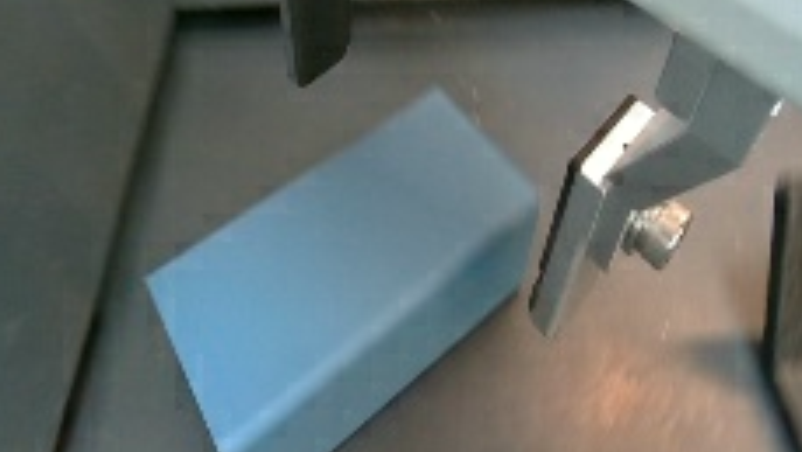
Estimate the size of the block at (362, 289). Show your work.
Real size ≈ 10.0 cm
Endpoints: (197, 398), (528, 181)
Size in the image = √((528 - 197)² + (398 - 181)²) = 396 px
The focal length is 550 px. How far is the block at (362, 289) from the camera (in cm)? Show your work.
Depth = focal length × real size / size in the image = 550 × 10.0 / 396 = 13.9 cm
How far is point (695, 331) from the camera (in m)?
0.173
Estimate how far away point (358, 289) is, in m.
0.142
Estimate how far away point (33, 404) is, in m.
0.147
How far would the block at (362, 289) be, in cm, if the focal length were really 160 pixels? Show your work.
Depth = focal length × real size / size in the image = 160 × 10.0 / 396 = 4.0 cm
